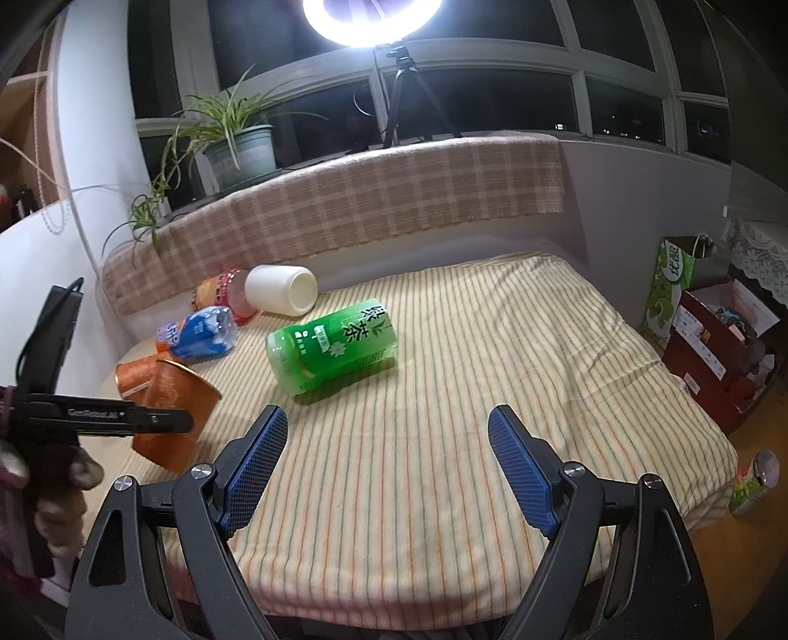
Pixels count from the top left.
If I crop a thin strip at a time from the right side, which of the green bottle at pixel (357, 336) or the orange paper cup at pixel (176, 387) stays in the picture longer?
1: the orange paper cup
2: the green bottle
1
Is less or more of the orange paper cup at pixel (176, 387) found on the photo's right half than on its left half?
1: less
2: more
1
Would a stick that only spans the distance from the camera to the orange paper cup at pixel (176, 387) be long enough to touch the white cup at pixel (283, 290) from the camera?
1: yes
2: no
2
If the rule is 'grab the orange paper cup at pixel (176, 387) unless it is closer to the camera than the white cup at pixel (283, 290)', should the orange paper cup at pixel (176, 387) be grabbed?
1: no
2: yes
1
